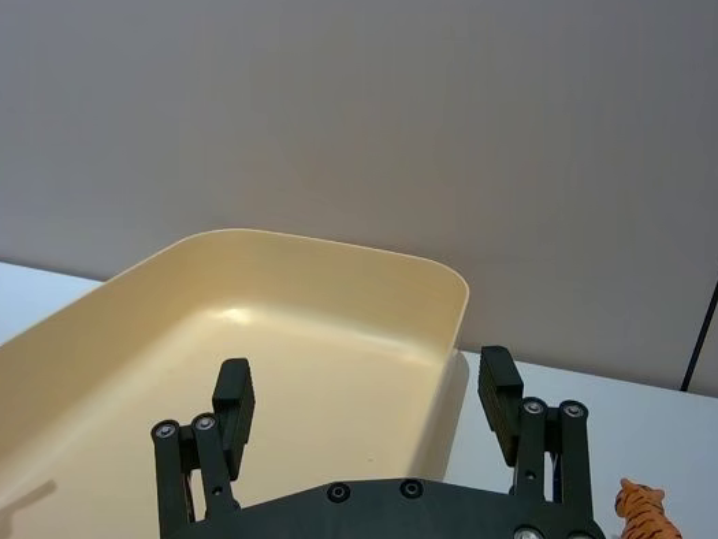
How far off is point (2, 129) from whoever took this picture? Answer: 51.6 cm
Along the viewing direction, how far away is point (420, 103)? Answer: 37.4 cm
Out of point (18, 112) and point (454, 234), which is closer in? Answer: Point (454, 234)
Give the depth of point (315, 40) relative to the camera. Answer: 37.7 cm
